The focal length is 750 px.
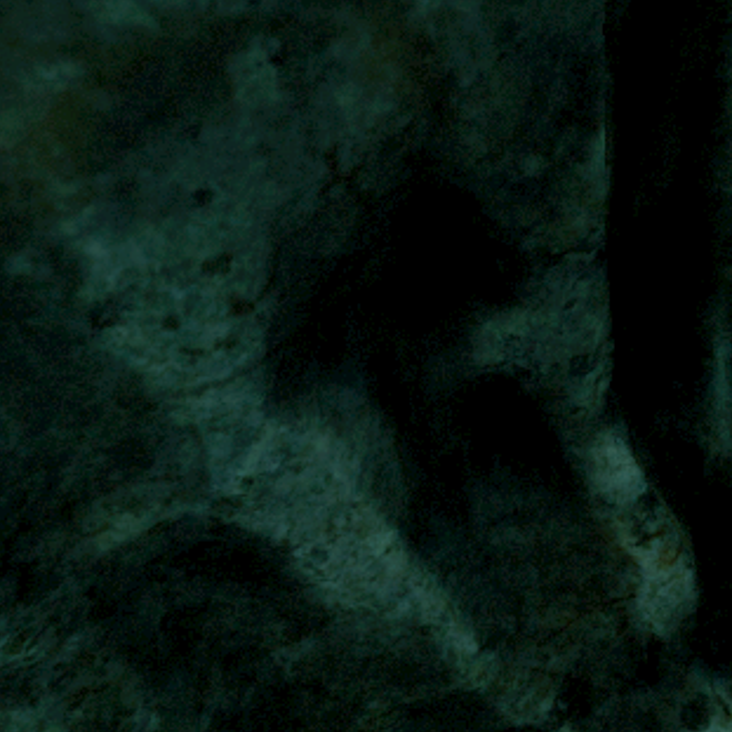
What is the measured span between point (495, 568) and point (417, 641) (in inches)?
8.2

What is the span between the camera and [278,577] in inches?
48.8

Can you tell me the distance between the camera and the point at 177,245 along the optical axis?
0.80 metres

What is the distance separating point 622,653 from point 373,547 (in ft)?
2.41

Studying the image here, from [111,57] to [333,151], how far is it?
245mm

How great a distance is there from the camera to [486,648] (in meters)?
1.43

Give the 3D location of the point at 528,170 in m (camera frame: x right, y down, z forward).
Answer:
(0.21, -0.25, 0.95)

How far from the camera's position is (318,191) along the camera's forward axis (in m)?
0.86

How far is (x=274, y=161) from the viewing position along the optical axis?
0.80 meters

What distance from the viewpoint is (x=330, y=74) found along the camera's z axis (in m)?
0.76

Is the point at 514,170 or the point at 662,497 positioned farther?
the point at 662,497

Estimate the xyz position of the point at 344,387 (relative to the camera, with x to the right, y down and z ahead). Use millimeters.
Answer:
(-23, 30, 1133)

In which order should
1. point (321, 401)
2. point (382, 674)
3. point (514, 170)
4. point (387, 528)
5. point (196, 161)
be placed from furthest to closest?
point (382, 674), point (387, 528), point (321, 401), point (514, 170), point (196, 161)

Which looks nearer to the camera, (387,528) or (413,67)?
(413,67)

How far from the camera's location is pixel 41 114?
25.2 inches

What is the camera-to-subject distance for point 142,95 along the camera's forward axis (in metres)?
0.68

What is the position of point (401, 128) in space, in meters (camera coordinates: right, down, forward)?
(0.04, -0.27, 0.86)

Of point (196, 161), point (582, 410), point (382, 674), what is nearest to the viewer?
point (196, 161)

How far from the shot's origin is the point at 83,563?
1067mm

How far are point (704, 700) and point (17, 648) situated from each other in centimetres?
130

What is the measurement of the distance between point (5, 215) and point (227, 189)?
0.19 meters

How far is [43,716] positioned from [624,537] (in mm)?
1013

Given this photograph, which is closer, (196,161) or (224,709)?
(196,161)
